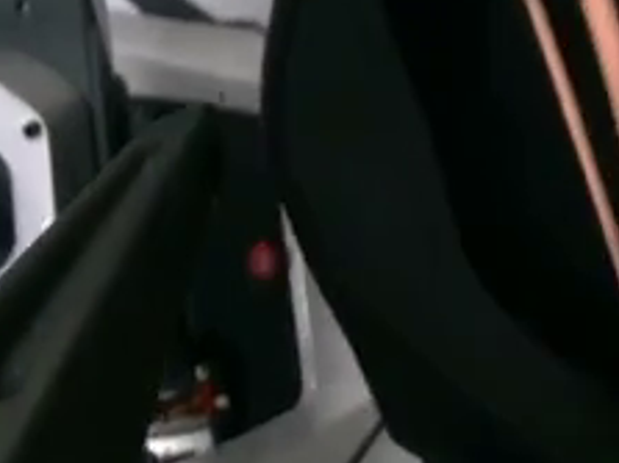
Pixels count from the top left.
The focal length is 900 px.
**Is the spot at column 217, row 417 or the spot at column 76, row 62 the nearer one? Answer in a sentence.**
Comparing the spot at column 217, row 417 with the spot at column 76, row 62, the nearer to the camera is the spot at column 76, row 62.

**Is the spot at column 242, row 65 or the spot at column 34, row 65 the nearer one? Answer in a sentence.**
Comparing the spot at column 242, row 65 with the spot at column 34, row 65, the nearer to the camera is the spot at column 34, row 65.

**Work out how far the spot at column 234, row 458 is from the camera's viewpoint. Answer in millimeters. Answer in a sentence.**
The spot at column 234, row 458 sits 819 mm from the camera.

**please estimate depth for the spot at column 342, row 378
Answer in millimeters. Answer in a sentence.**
The distance between the camera and the spot at column 342, row 378 comes out to 828 mm.

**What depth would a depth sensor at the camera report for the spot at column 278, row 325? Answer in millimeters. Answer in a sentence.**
The spot at column 278, row 325 lies at roughly 830 mm from the camera.

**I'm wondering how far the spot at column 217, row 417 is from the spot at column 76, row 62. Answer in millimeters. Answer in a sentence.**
The distance separating the spot at column 76, row 62 and the spot at column 217, row 417 is roughly 583 mm.

